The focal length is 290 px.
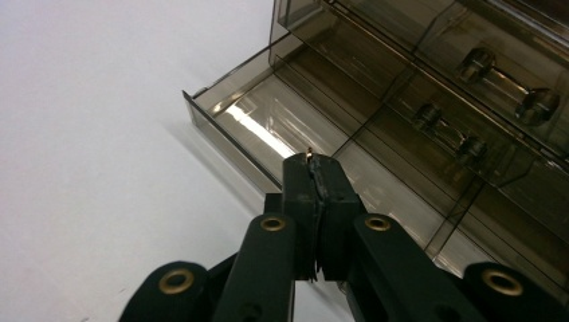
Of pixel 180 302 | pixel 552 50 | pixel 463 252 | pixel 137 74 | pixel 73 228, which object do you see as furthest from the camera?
pixel 137 74

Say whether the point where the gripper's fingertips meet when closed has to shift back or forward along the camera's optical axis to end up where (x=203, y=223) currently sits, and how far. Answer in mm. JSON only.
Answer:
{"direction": "forward", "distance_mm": 43}

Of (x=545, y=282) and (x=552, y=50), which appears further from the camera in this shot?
(x=545, y=282)

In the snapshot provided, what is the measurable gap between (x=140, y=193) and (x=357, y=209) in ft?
0.414

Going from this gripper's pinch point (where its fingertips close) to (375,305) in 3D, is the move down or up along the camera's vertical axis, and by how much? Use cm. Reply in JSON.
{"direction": "down", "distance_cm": 2.6}

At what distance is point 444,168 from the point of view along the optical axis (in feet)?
0.620

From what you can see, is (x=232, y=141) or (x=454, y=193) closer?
(x=232, y=141)

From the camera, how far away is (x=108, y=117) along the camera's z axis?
17.5cm

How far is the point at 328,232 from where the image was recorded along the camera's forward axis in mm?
78

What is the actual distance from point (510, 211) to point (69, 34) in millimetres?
309

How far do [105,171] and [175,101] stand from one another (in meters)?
0.059

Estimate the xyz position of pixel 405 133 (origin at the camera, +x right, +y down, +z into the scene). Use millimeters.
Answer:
(82, -18, 197)

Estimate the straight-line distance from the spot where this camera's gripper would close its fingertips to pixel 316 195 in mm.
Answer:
29

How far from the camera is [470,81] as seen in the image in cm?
11.5

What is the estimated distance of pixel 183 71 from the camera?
0.199 meters

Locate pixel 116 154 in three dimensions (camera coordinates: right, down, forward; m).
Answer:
(-0.096, -0.003, 0.165)

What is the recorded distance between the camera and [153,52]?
0.663 ft

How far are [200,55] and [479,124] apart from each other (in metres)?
0.176

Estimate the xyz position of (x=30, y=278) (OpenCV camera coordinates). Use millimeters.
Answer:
(-117, 54, 133)

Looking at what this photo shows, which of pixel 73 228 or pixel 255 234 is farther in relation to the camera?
pixel 73 228

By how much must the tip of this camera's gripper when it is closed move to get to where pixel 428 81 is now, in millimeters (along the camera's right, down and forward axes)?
(57, -42, 19)

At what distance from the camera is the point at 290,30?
0.176 m

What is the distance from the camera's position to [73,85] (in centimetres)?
18.2

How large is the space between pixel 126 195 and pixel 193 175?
0.036 m

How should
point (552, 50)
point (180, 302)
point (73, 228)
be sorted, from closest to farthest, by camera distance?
point (180, 302)
point (552, 50)
point (73, 228)

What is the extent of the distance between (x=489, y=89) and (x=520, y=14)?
0.027m

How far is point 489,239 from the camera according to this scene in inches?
6.68
